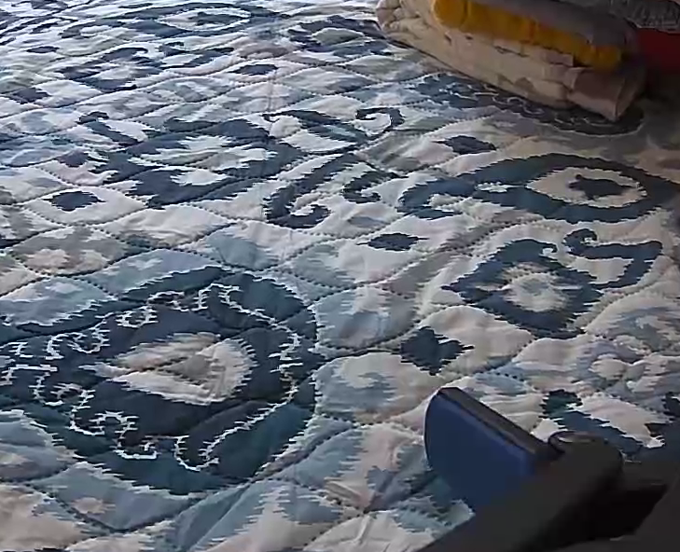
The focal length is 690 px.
Check which of the surface at x=312, y=546 and the surface at x=157, y=377 is farther from the camera.
[1] the surface at x=312, y=546 [2] the surface at x=157, y=377
=> [2]
If I'm looking through this camera, how far away is the surface at x=525, y=523?
[1] 0.034 metres [2] 0.016 metres [3] 0.072 metres
=> [3]
Quick sanity check: the surface at x=148, y=470 more than 0.5 metres out from the camera?
[1] Yes [2] No
=> [2]
Which is further into the scene, the surface at x=653, y=318 or the surface at x=381, y=18?
[1] the surface at x=653, y=318 [2] the surface at x=381, y=18
=> [2]
Give me the depth of the surface at x=104, y=322.
[1] 0.735 metres [2] 1.487 metres [3] 0.364 metres [4] 0.180 metres
=> [3]
Report the point-to-point distance between the surface at x=157, y=377 and the surface at x=525, y=523.
[1] 0.152 metres [2] 0.565 metres [3] 0.293 metres [4] 1.090 metres
=> [3]
